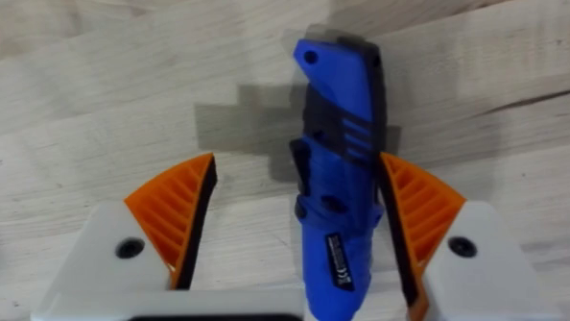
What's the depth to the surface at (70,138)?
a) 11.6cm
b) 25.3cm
b
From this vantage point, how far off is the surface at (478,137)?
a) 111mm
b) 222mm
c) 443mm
b
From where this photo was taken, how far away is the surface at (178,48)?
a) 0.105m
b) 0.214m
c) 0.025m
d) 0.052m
b
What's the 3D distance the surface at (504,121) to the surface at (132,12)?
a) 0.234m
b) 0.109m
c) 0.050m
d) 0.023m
a
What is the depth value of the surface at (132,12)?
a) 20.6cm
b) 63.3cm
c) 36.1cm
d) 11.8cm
a
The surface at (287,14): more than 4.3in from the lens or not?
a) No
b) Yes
b
